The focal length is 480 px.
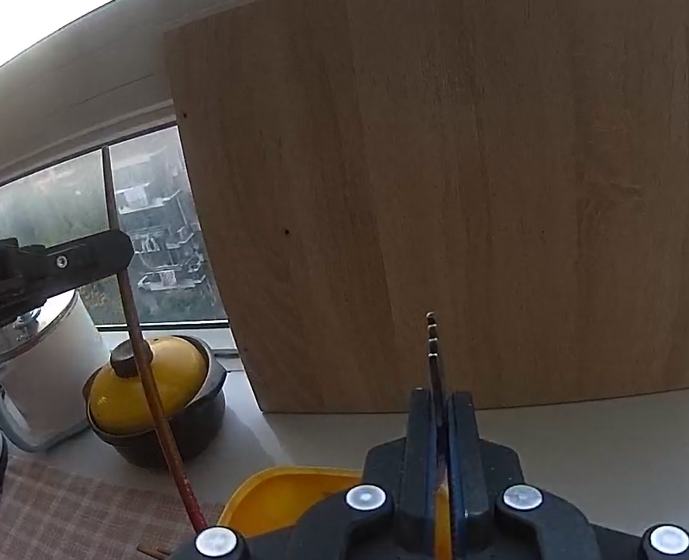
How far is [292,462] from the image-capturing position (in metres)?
0.460

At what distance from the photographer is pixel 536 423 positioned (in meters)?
0.426

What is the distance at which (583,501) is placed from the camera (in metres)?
0.338

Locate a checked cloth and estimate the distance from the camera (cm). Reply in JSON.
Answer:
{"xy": [64, 547], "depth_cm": 39.8}

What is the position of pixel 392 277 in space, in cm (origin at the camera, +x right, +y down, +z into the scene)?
(4.2, -0.2, 42.0)

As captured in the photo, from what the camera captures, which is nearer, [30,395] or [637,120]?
[637,120]

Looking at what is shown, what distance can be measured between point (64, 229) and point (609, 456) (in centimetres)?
78.9

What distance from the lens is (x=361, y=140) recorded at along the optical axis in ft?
1.231

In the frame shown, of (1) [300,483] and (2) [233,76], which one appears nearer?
(1) [300,483]

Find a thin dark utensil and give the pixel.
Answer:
(432, 353)

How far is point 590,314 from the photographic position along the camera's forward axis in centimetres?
38.9

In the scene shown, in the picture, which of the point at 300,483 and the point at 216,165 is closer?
the point at 300,483

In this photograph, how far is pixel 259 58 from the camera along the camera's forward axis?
0.364 meters

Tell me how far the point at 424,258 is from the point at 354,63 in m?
0.174

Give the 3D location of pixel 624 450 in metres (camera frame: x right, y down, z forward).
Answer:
(0.253, 0.162, 0.366)

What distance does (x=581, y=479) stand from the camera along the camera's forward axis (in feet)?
1.172

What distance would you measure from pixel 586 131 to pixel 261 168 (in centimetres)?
27.2

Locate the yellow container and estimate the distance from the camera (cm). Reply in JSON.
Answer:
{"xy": [273, 496], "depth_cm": 28.1}

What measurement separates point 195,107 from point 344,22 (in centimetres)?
15.3

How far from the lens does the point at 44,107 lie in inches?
18.57

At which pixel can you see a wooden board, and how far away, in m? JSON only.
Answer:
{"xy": [482, 189], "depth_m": 0.368}
